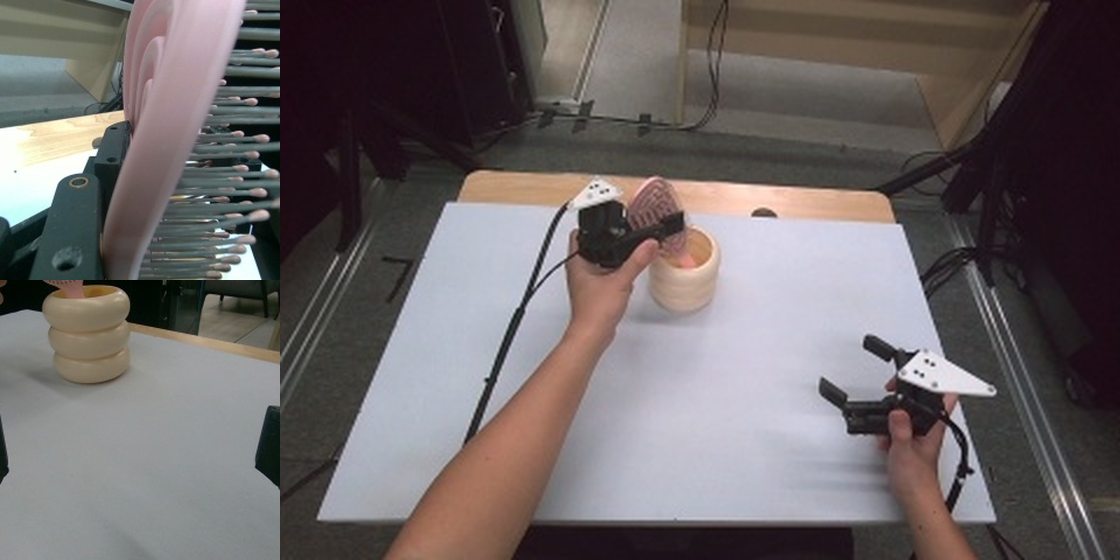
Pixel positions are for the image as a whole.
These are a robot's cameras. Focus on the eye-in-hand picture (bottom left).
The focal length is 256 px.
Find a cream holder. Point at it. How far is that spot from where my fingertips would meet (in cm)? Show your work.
Where the fingertips would meet: at (133, 435), depth ≈ 11.2 cm
Cream holder: at (85, 333), depth ≈ 28.3 cm
Ahead = object depth − fingertip depth = 28.3 − 11.2 = 17.1 cm
Right of the fingertips ≈ -3.9 cm
Down from the fingertips ≈ -10.3 cm
Total distance = √(ahead² + right² + down²) = √(17.1² + (-3.9)² + (-10.3)²) = 20.3 cm
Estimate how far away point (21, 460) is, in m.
0.217
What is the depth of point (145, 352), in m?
0.395
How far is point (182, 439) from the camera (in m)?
0.228
